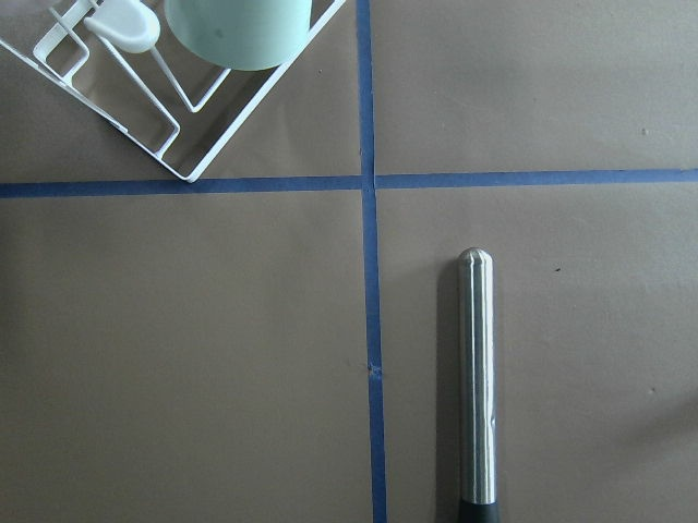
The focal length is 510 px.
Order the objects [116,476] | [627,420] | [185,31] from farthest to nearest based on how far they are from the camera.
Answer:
1. [627,420]
2. [116,476]
3. [185,31]

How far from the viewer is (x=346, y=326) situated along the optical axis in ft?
1.166

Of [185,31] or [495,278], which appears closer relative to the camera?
[185,31]

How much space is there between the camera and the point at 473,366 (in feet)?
1.139

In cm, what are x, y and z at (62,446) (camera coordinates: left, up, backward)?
(19.4, -12.3, -34.2)

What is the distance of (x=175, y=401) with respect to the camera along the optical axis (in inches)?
13.66

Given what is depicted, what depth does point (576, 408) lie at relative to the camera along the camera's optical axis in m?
0.368

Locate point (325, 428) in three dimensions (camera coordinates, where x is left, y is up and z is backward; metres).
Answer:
(0.017, -0.115, -0.355)

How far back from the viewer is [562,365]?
0.367 metres

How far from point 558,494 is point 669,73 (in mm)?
319

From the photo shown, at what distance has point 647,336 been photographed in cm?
37.2

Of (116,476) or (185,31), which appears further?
(116,476)

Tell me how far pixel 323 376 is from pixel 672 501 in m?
0.276

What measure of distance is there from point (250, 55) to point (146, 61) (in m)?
0.132

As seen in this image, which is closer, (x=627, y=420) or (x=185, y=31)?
(x=185, y=31)

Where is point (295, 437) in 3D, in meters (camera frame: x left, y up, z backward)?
(0.038, -0.121, -0.353)

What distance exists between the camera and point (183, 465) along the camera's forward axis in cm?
34.8

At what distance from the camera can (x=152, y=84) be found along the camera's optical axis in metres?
0.343

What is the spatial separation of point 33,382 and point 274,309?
16.8 centimetres

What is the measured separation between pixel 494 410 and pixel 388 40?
0.268 m

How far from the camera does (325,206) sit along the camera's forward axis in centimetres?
35.4

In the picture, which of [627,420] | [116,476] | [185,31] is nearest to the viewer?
[185,31]

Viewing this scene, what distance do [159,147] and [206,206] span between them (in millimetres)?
50
